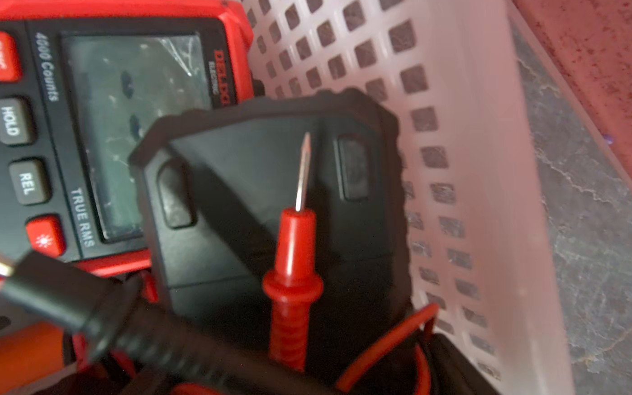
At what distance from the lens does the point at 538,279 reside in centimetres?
8.3

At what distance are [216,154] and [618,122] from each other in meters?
0.335

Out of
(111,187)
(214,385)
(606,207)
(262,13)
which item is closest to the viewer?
(214,385)

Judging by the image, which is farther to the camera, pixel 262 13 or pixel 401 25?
pixel 262 13

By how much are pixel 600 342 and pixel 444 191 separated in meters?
0.328

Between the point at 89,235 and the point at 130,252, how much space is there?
0.012 metres

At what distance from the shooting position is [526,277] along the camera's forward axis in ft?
0.270

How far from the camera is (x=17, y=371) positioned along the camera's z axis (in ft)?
0.311

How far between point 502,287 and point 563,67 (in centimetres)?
22.9

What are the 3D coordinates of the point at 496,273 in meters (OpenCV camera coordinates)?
(0.049, 0.019, 0.086)

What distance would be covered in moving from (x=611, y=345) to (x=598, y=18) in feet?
0.898

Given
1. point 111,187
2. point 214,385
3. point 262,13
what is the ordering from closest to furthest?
1. point 214,385
2. point 111,187
3. point 262,13

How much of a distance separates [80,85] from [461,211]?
0.368ft

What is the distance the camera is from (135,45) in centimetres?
8.6

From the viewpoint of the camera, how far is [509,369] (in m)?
0.099

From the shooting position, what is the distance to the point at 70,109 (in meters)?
0.082

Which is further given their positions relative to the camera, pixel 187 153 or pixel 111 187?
pixel 111 187

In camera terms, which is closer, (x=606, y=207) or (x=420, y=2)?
(x=420, y=2)

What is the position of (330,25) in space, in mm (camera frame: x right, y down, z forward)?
(4, -49, 91)

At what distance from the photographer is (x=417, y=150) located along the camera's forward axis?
0.087m

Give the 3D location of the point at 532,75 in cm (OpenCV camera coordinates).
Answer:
(15.1, -8.0, 21.5)

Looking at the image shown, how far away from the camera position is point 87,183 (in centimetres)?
8.7

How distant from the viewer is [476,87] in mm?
69
